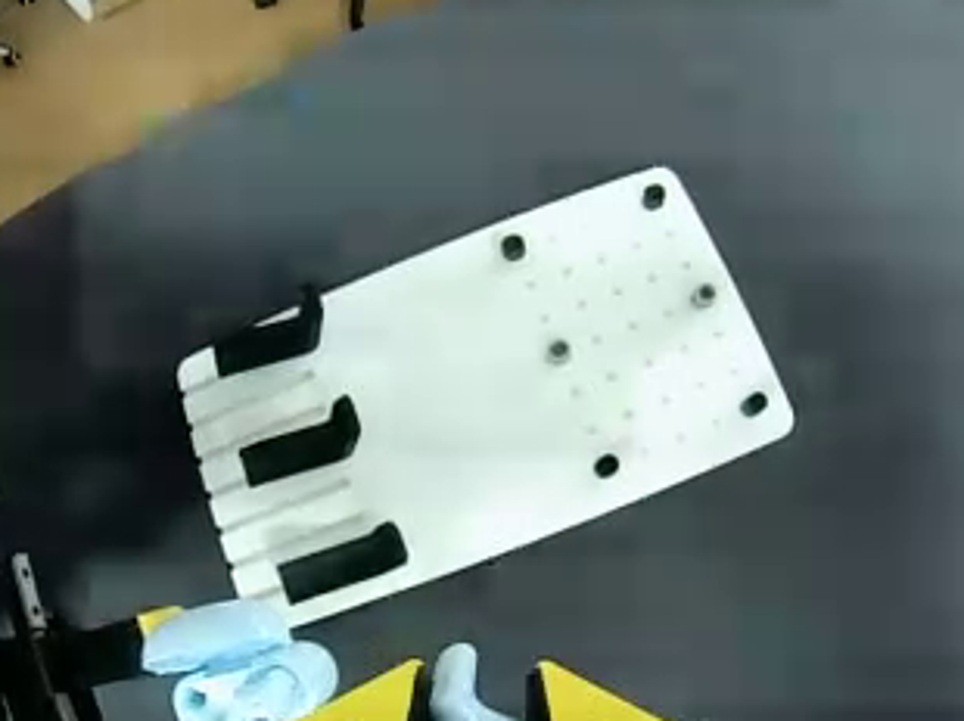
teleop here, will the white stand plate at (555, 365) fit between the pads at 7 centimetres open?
no
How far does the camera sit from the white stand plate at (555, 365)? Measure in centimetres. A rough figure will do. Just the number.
32
